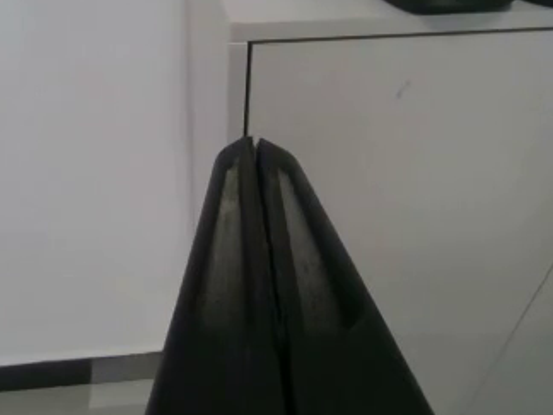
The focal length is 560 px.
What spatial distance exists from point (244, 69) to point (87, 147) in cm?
43.6

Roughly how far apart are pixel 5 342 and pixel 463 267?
0.742 metres

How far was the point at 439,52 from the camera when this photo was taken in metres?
0.323

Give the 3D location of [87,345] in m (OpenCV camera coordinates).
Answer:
(-0.324, 0.237, 0.927)

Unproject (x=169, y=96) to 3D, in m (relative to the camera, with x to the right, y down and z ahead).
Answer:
(-0.129, -0.132, 0.648)

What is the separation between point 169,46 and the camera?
60.8 cm

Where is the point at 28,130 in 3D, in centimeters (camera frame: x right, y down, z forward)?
(-30.1, -9.2, 63.7)

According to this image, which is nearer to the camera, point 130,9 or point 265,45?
point 265,45

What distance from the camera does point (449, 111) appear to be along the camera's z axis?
356 mm

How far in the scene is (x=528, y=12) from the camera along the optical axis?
1.062 ft

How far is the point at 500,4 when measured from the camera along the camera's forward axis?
31.5 centimetres

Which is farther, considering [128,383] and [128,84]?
[128,383]

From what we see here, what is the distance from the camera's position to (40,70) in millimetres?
592

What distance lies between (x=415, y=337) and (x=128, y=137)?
1.304ft

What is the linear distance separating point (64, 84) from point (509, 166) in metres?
0.466

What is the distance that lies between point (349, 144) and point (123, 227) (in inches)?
19.46

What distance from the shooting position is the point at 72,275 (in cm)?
81.1

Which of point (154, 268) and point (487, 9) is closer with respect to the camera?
point (487, 9)

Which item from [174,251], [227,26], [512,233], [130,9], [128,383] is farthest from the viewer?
[128,383]

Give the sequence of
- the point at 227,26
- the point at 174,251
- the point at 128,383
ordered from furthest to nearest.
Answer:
the point at 128,383 → the point at 174,251 → the point at 227,26

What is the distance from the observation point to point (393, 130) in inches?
13.97

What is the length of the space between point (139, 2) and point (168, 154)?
0.660 feet

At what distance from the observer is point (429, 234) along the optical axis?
437 mm
